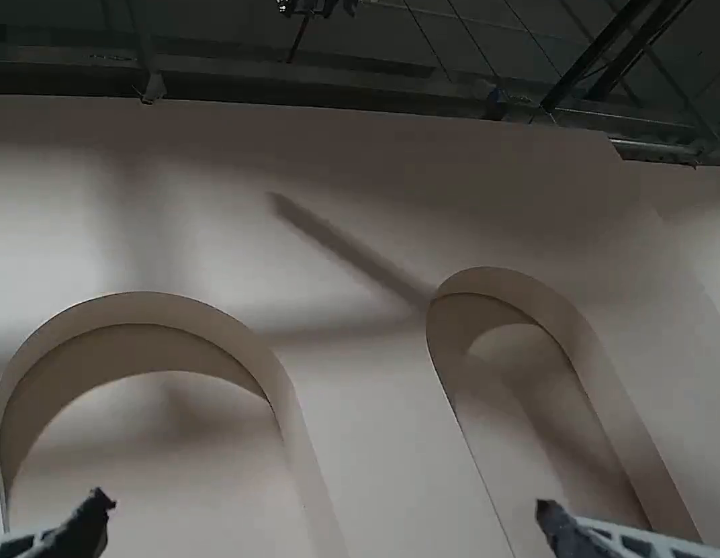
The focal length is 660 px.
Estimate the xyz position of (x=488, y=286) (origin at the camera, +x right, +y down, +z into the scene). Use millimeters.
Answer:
(503, 20, 2553)

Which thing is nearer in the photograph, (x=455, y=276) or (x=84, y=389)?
(x=84, y=389)

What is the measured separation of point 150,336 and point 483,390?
1.188 metres

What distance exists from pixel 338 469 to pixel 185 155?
1162 mm

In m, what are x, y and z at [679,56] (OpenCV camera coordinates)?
(3.046, -2.148, 6.172)

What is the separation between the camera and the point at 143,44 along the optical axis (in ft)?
7.584

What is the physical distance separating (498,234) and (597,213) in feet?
2.169

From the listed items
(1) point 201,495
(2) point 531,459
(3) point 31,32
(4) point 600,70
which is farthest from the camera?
(4) point 600,70

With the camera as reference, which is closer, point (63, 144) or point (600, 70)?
point (63, 144)

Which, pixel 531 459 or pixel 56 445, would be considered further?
pixel 531 459

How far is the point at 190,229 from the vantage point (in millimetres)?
2017

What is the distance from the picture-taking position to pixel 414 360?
206.9 centimetres

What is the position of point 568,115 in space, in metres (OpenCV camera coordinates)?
(1.091, -0.867, 3.450)

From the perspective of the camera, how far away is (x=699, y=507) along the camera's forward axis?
218.4 centimetres

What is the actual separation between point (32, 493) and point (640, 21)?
464.3cm

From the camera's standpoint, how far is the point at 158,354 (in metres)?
1.943

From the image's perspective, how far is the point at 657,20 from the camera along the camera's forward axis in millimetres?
3990

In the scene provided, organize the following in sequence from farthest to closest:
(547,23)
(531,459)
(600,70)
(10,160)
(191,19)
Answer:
1. (547,23)
2. (600,70)
3. (191,19)
4. (531,459)
5. (10,160)

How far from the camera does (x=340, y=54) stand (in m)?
4.779

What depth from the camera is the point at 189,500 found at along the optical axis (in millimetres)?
1725

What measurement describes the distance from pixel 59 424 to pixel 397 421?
960mm

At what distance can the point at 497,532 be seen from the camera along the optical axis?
1.824m

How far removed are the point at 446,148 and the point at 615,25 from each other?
0.813 metres
